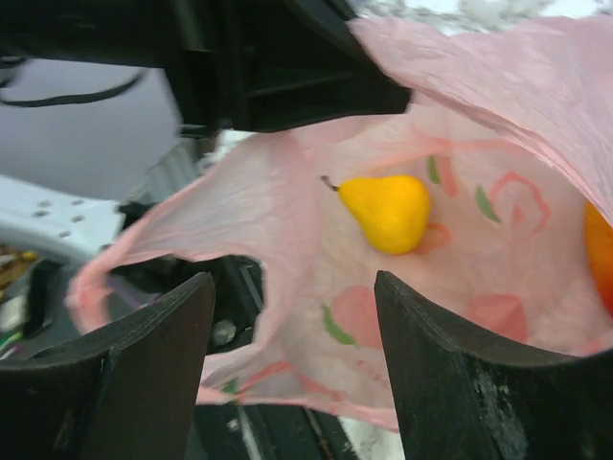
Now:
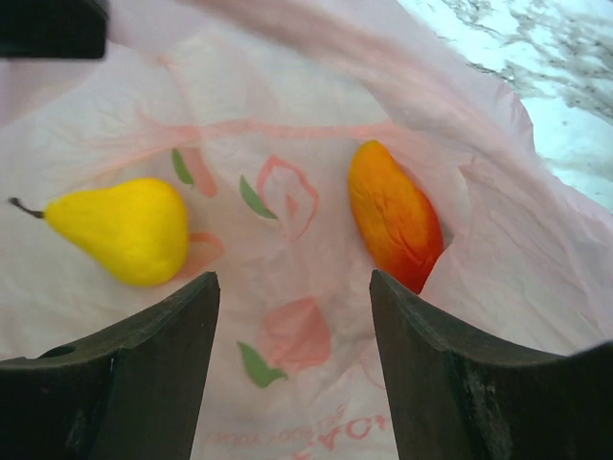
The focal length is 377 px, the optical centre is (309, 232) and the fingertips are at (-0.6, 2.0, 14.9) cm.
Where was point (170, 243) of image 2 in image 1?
[411, 226]
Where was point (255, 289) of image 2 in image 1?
[468, 276]
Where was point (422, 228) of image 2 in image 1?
out of view
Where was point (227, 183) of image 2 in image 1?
[465, 188]
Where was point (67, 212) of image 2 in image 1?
[351, 190]
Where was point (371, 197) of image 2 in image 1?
[604, 223]
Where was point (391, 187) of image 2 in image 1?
out of view
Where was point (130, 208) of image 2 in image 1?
[390, 195]
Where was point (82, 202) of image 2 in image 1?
[362, 186]
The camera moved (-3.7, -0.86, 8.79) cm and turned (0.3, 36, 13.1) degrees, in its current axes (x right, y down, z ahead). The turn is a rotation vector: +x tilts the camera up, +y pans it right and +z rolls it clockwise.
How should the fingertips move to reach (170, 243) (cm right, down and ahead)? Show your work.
Match in image 1: (411, 226)
Lens distortion: small, but there's too little parallax to triangulate reliably
Estimated depth ≈ 26.2 cm
Right of the camera = (x - centre x) * depth / focal length = (170 - 309) * 26.2 / 377 = -9.7 cm
Down from the camera = (y - centre y) * depth / focal length = (243 - 232) * 26.2 / 377 = 0.8 cm
Offset = (right, down, depth) - fingertips = (-9.7, 0.8, 26.2) - (-0.6, 2.0, 14.9) = (-9.1, -1.2, 11.3) cm
Would the fingertips close on that exact spot? no
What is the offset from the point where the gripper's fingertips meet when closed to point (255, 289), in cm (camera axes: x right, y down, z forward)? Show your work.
Match in image 1: (468, 276)
Lens distortion: small, but there's too little parallax to triangulate reliably
Estimated depth ≈ 28.8 cm
Right of the camera = (x - centre x) * depth / focal length = (255 - 309) * 28.8 / 377 = -4.1 cm
Down from the camera = (y - centre y) * depth / focal length = (289 - 232) * 28.8 / 377 = 4.4 cm
Offset = (right, down, depth) - fingertips = (-4.1, 4.4, 28.8) - (-0.6, 2.0, 14.9) = (-3.5, 2.4, 13.9) cm
Would the fingertips close on that exact spot? no
